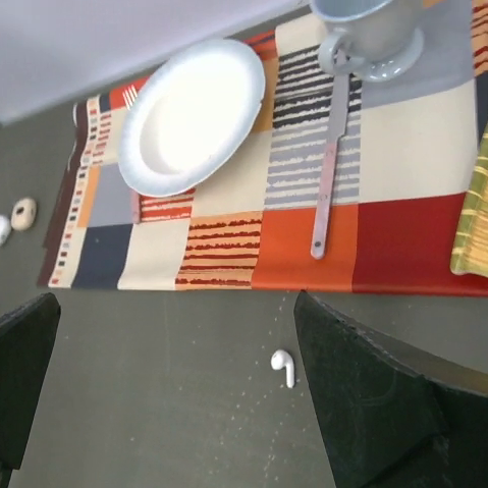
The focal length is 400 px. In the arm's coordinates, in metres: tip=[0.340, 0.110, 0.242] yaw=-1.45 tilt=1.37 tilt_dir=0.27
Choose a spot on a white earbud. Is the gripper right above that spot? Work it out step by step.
White earbud: pixel (282, 360)
Spot straight below the gripper: (338, 373)
Gap right in the picture ≈ -0.042 m
Gap up in the picture ≈ 0.013 m
Picture right, in the arm's axes = (cos(yaw), sin(yaw)) = (cos(-1.45), sin(-1.45)) = (0.121, -0.993)
Picture up, in the arm's axes = (-sin(yaw), cos(yaw)) = (0.993, 0.121)
Move = gap right × picture right + gap up × picture up = -0.042 × (0.121, -0.993) + 0.013 × (0.993, 0.121) = (0.008, 0.043) m
Target = tip + move = (0.340, 0.110) + (0.008, 0.043) = (0.348, 0.153) m
Distance to move = √(0.008² + 0.043²) = 0.044 m
Lined up (within 0.02 m)? 0.044 ≥ 0.02, so no
